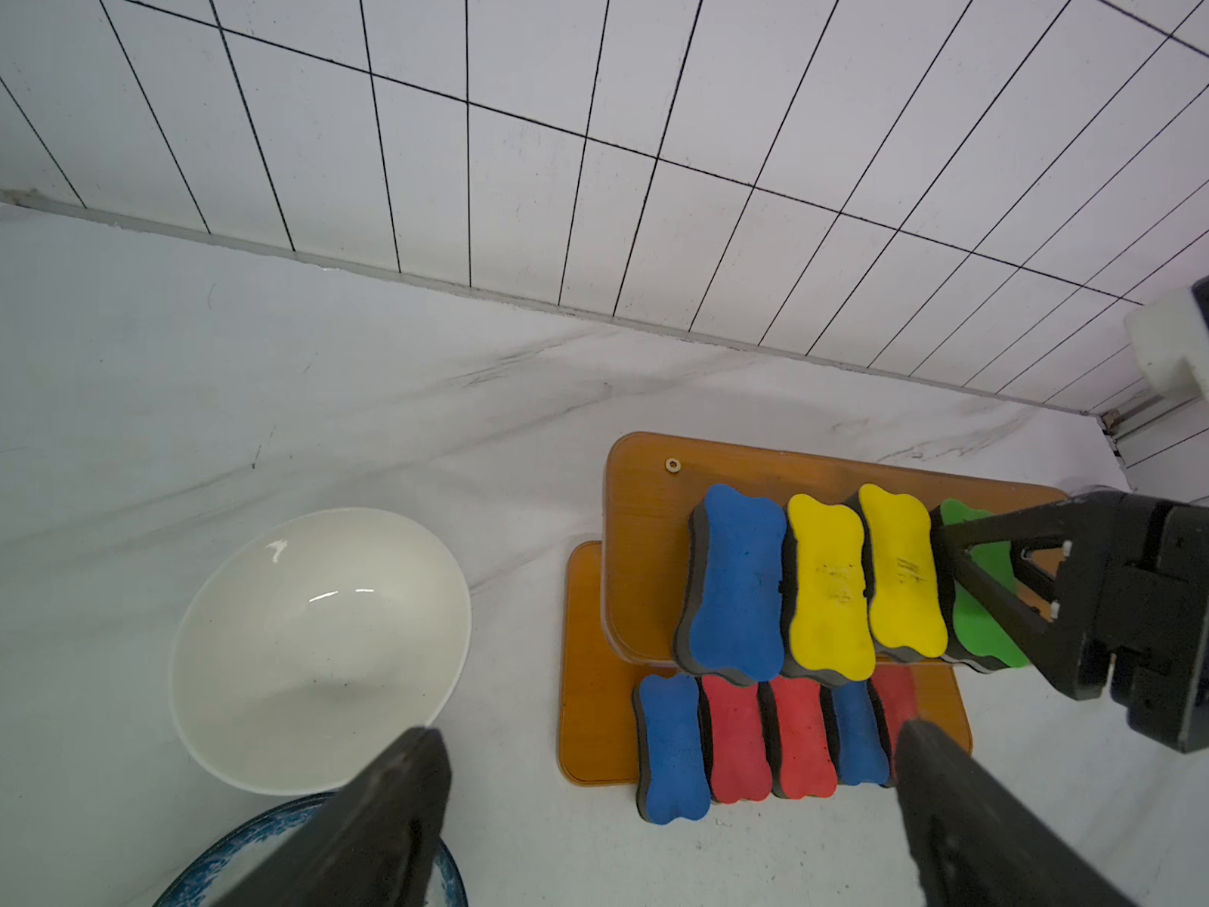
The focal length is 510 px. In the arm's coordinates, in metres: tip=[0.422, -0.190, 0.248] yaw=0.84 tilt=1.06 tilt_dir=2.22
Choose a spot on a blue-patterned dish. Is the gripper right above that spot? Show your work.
Blue-patterned dish: pixel (220, 867)
Where the gripper would land: (520, 778)
Gap right in the picture ≈ -0.115 m
Gap up in the picture ≈ -0.029 m
Picture right, in the arm's axes = (cos(yaw), sin(yaw)) = (cos(0.84), sin(0.84)) = (0.667, 0.745)
Picture up, in the arm's axes = (-sin(yaw), cos(yaw)) = (-0.745, 0.667)
Move = gap right × picture right + gap up × picture up = -0.115 × (0.667, 0.745) + (-0.029) × (-0.745, 0.667) = (-0.055, -0.105) m
Target = tip + move = (0.422, -0.190) + (-0.055, -0.105) = (0.367, -0.295) m
Distance to move = √((-0.055)² + (-0.105)²) = 0.119 m
Lined up (within 0.02 m)? 0.119 ≥ 0.02, so no
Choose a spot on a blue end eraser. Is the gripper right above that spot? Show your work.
Blue end eraser: pixel (729, 631)
Where the gripper would land: (520, 778)
Gap right in the picture ≈ 0.052 m
Gap up in the picture ≈ 0.040 m
Picture right, in the arm's axes = (cos(yaw), sin(yaw)) = (cos(0.84), sin(0.84)) = (0.667, 0.745)
Picture up, in the arm's axes = (-sin(yaw), cos(yaw)) = (-0.745, 0.667)
Move = gap right × picture right + gap up × picture up = 0.052 × (0.667, 0.745) + 0.040 × (-0.745, 0.667) = (0.005, 0.065) m
Target = tip + move = (0.422, -0.190) + (0.005, 0.065) = (0.427, -0.125) m
Distance to move = √(0.005² + 0.065²) = 0.065 m
Lined up (within 0.02 m)? 0.065 ≥ 0.02, so no
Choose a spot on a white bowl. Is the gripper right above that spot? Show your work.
White bowl: pixel (321, 647)
Where the gripper would land: (520, 778)
Gap right in the picture ≈ -0.112 m
Gap up in the picture ≈ 0.055 m
Picture right, in the arm's axes = (cos(yaw), sin(yaw)) = (cos(0.84), sin(0.84)) = (0.667, 0.745)
Picture up, in the arm's axes = (-sin(yaw), cos(yaw)) = (-0.745, 0.667)
Move = gap right × picture right + gap up × picture up = -0.112 × (0.667, 0.745) + 0.055 × (-0.745, 0.667) = (-0.116, -0.047) m
Target = tip + move = (0.422, -0.190) + (-0.116, -0.047) = (0.306, -0.237) m
Distance to move = √((-0.116)² + (-0.047)²) = 0.125 m
Lined up (within 0.02 m)? 0.125 ≥ 0.02, so no
